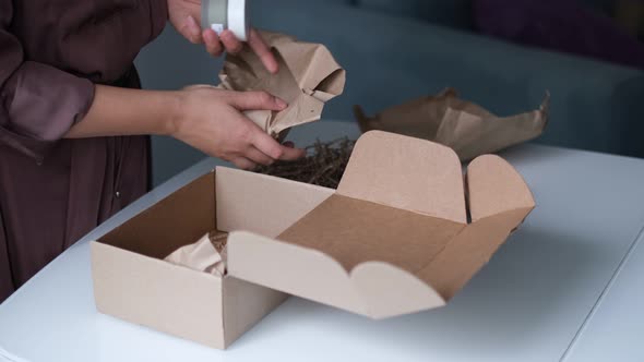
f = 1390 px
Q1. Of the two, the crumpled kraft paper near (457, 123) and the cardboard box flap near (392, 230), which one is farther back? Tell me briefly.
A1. the crumpled kraft paper

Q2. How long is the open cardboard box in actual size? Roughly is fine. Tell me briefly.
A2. 0.5 m.

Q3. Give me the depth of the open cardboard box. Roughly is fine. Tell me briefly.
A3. About 1.4 m.

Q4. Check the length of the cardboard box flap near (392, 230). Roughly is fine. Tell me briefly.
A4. I make the cardboard box flap near (392, 230) about 0.3 m.

